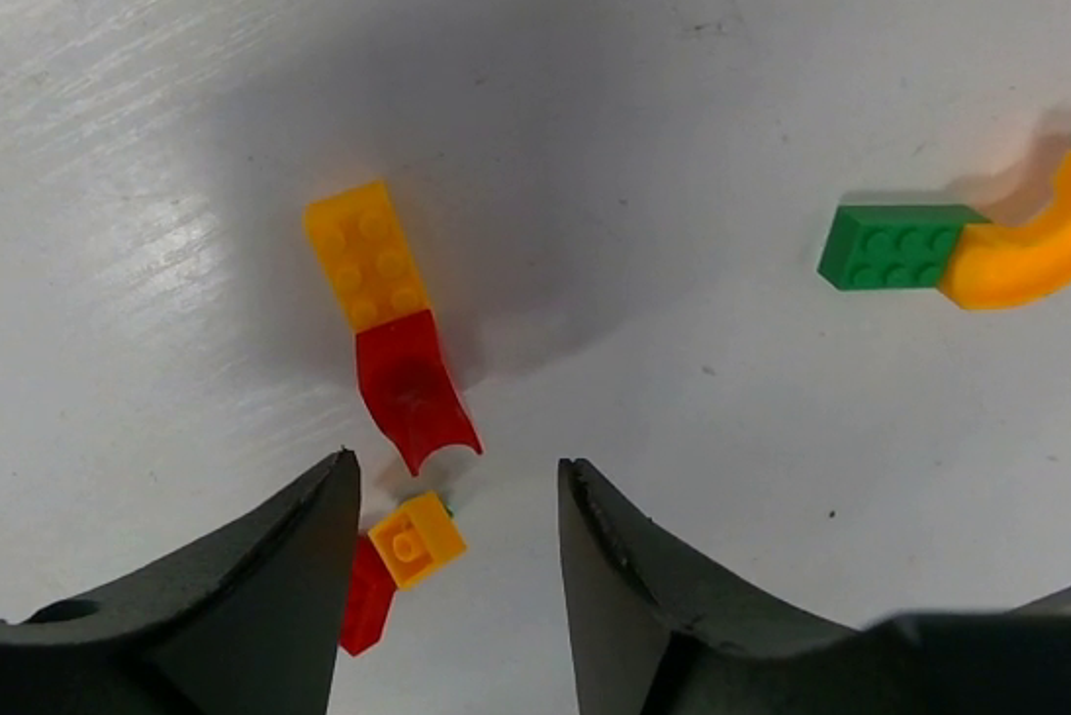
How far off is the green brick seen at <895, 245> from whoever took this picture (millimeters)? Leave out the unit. 159
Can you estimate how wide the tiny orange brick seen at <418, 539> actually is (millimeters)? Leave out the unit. 20
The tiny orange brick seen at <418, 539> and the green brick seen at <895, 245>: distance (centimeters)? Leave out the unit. 12.1
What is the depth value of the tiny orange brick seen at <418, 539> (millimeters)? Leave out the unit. 175
